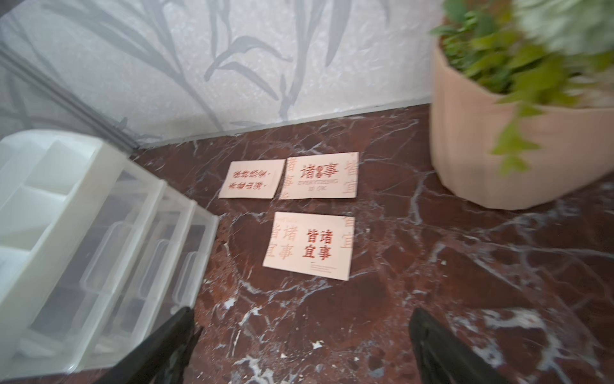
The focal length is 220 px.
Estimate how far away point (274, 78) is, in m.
0.467
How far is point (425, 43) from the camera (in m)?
0.362
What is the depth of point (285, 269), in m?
0.352
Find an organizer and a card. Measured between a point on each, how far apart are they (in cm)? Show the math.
Organizer: pixel (107, 240), depth ≈ 26.8 cm
Card: pixel (312, 240), depth ≈ 36.1 cm
Offset in the image plane ≈ 26.1 cm
Depth offset = 36.1 - 26.8 = 9.3 cm
Total distance = sqrt(offset in the image plane^2 + depth offset^2) = sqrt(26.1^2 + 9.3^2) = 27.7 cm
